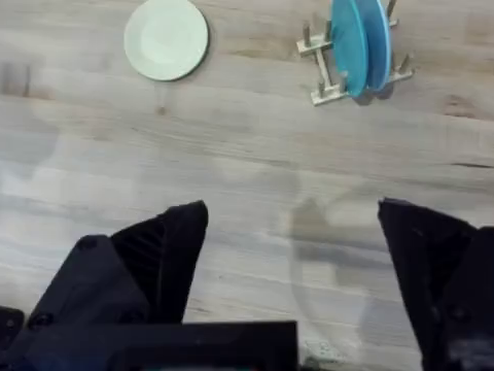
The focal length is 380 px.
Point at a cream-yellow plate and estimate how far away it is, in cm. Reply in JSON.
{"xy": [166, 35], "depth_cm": 50.3}
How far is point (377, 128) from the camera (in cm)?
47.6
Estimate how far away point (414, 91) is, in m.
0.474
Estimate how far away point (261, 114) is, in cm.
49.1
